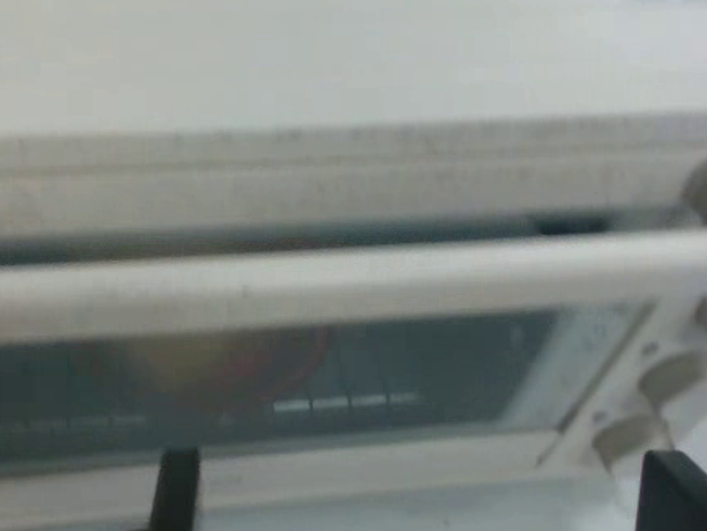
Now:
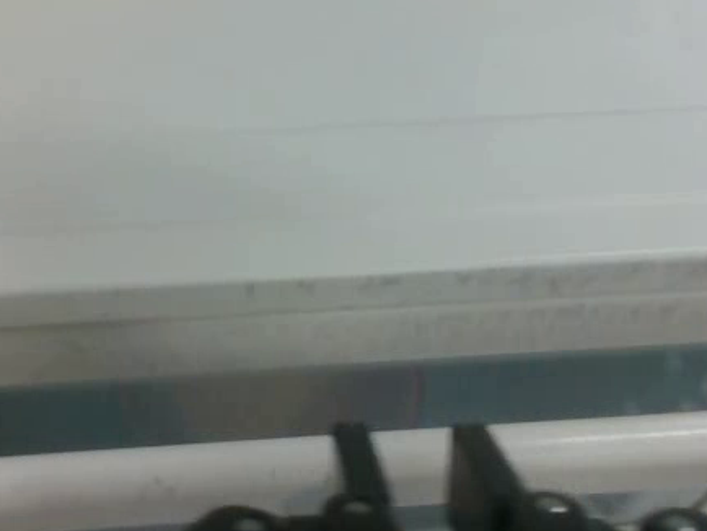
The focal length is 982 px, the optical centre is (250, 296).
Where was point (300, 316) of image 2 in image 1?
[221, 169]
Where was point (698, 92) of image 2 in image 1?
[545, 3]
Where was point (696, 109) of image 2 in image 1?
[544, 16]
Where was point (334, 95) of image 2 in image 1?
out of view
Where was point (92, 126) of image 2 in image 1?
[41, 16]
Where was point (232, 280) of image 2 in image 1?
[163, 130]
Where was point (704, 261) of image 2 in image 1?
[549, 123]
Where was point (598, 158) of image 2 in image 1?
[465, 49]
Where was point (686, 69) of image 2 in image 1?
out of view
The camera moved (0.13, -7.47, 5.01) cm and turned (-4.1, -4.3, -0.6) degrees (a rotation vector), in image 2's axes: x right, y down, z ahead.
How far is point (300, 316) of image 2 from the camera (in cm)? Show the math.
In image 1: (221, 169)
Lens distortion: small
Without the rotation = (221, 169) rotated by (4.1, 4.3, 0.6) degrees = (297, 97)
Disparity in y = 97 - 316 = -219 px
Pixels from centre = 97 - 296 = -199 px
Depth = (focal length · move down - pixels from centre · move ahead) / disparity = (982 · (-7.47) - (-199) · 5.01) / (-219) = (-7335.54 - (-996.99)) / (-219) = -6338.55 / (-219) = 28.9 cm
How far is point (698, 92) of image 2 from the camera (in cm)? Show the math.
In image 1: (545, 3)
Lens distortion: small
Without the rotation = (545, 3) rotated by (4.1, 4.3, 0.6) degrees = (640, -81)
Disparity in y = -81 - 92 = -173 px
Pixels from centre = -81 - 296 = -377 px
Depth = (focal length · move down - pixels from centre · move ahead) / disparity = (982 · (-7.47) - (-377) · 5.01) / (-173) = (-7335.54 - (-1888.77)) / (-173) = -5446.77 / (-173) = 31.5 cm
